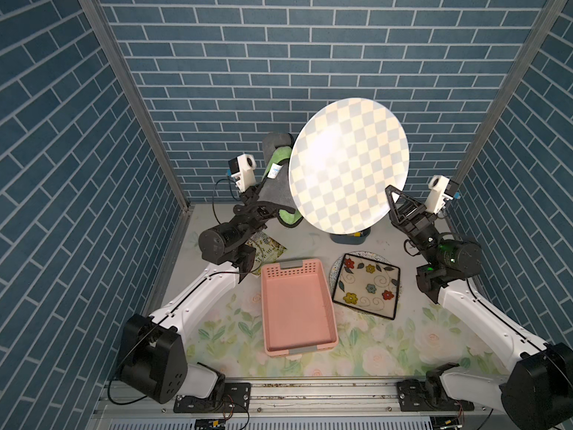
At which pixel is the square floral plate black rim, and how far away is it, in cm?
(371, 286), 95.7 cm
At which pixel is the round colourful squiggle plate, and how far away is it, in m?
(334, 271), 1.001 m
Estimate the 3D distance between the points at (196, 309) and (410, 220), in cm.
44.2
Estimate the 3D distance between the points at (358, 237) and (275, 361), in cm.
53.9
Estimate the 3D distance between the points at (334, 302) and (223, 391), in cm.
41.4
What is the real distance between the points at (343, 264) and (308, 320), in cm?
23.9
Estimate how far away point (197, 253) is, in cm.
106.0
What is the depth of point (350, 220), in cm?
56.0
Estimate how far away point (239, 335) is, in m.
0.865
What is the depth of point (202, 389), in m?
0.606
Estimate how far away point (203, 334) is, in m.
0.867
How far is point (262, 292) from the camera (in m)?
0.867
